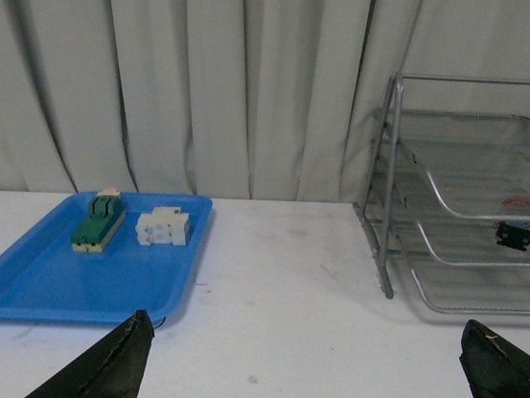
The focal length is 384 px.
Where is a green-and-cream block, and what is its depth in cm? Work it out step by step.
Location: (97, 223)
Endpoints: (86, 215), (116, 231)
Span in pixels = sqrt((116 - 86)**2 + (231 - 215)**2) = 34 px
Actual span ~ 5.2 cm
Distance = focal length * actual span / span in pixels = 384 * 5.2 / 34 = 58.7 cm
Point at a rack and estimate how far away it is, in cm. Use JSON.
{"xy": [387, 251], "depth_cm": 55.4}
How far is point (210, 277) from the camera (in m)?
0.543
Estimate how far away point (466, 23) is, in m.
0.564
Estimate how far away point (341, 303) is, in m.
0.502
